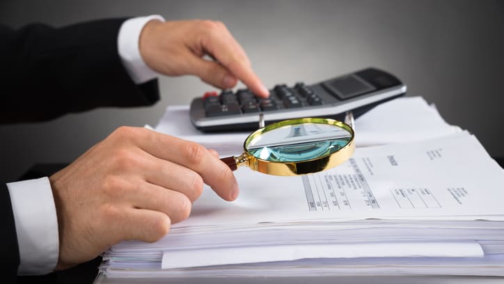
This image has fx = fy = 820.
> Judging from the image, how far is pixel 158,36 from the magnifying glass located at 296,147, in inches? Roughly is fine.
About 14 inches
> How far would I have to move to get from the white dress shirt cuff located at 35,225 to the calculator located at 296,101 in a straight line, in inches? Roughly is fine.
About 12 inches
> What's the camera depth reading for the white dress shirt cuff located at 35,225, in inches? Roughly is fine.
About 22 inches
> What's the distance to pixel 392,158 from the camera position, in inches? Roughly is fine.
About 25 inches
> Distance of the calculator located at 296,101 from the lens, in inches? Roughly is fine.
About 30 inches
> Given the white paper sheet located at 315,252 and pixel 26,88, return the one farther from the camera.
Pixel 26,88
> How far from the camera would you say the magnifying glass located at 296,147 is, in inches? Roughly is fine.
About 23 inches
